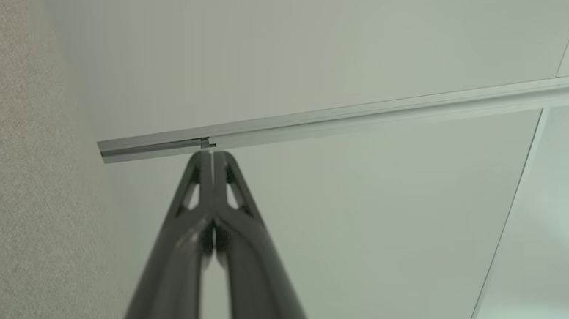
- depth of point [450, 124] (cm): 85
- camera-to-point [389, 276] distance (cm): 110
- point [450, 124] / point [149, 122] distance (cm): 65
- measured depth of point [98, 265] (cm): 35
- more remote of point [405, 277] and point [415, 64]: point [405, 277]
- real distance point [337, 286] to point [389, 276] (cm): 15
